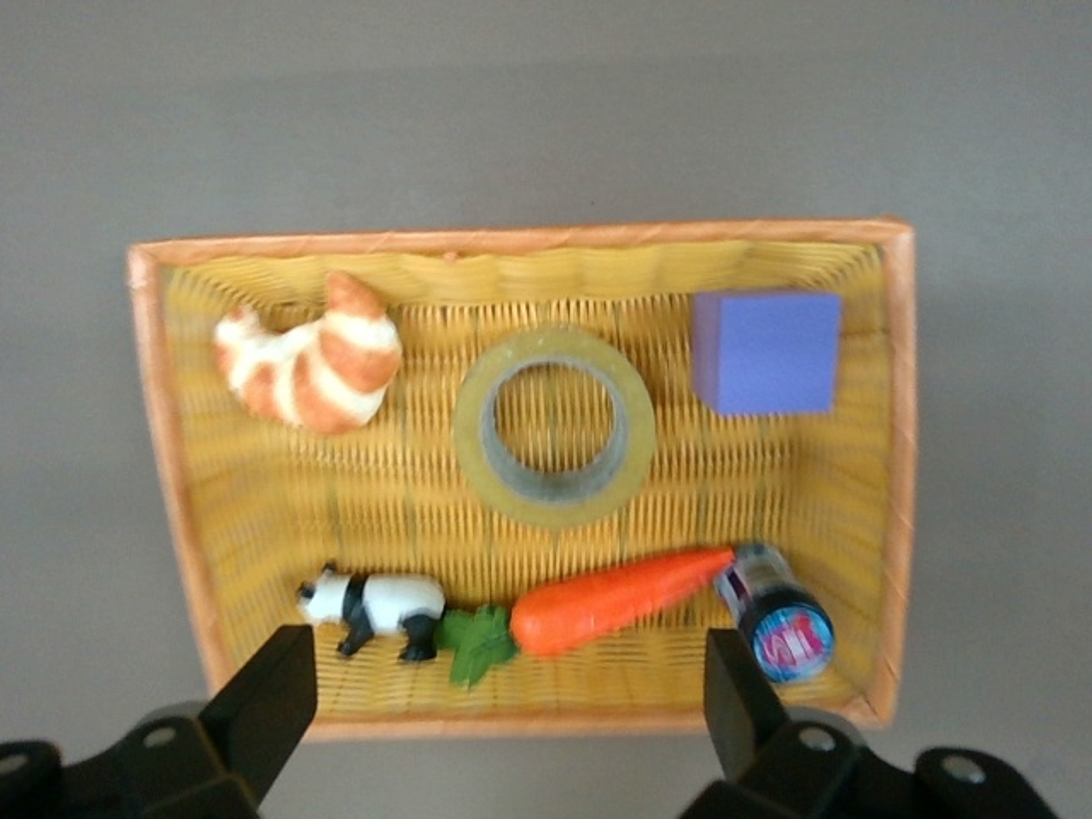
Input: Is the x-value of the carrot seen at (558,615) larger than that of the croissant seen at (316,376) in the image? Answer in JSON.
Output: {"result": "yes"}
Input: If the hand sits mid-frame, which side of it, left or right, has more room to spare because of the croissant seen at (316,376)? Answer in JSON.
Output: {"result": "right"}
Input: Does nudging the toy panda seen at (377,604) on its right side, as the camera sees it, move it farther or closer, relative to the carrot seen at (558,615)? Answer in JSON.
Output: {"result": "farther"}
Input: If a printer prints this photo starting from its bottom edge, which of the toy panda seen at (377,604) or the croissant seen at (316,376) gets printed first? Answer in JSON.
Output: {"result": "the toy panda"}
